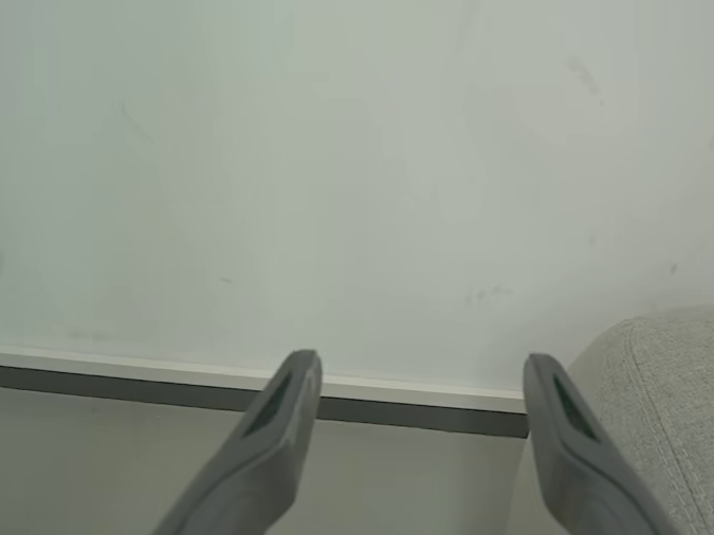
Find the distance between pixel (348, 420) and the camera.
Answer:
~67.2 cm
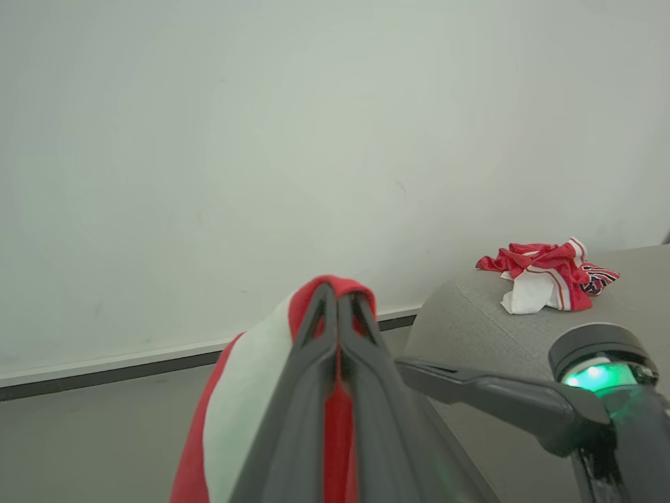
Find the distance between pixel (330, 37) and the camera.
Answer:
~57.9 cm
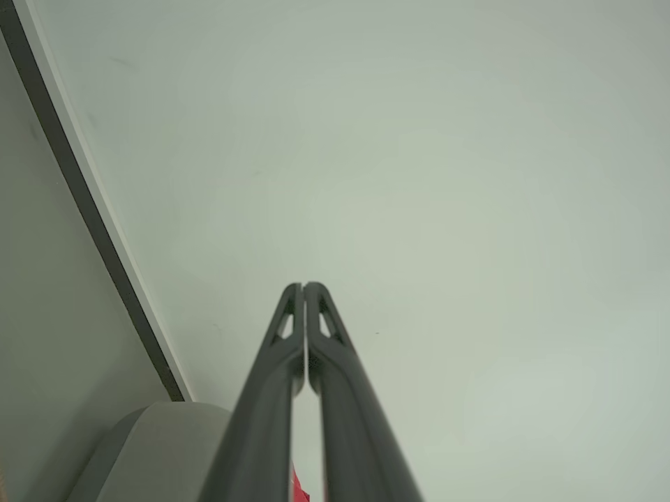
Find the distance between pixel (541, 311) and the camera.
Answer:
~80.2 cm
